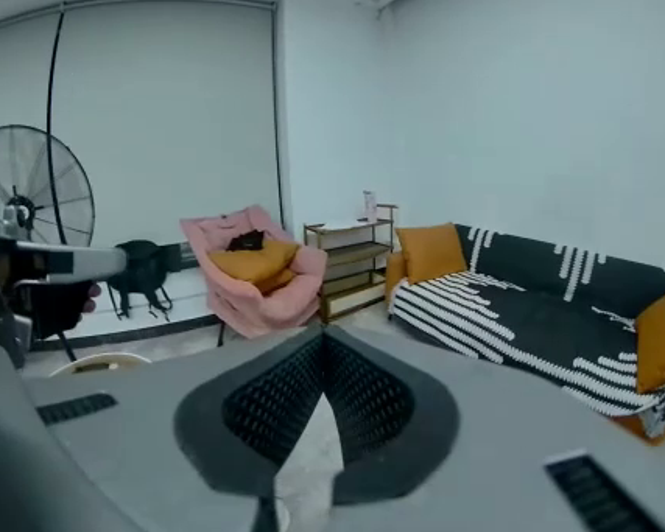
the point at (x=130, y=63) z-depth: 97.7 cm
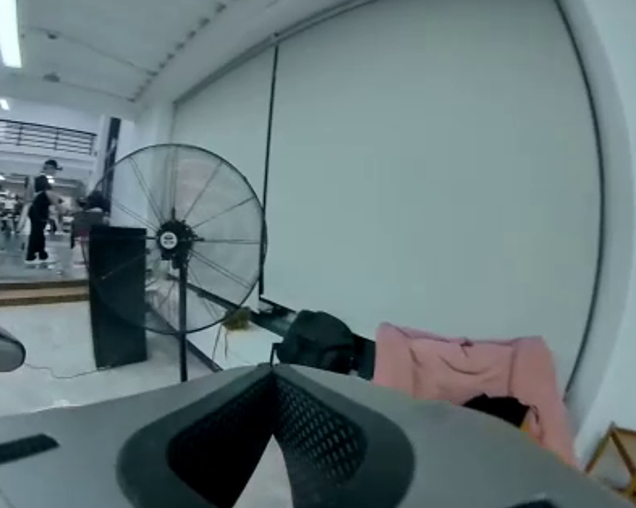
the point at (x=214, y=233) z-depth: 98.8 cm
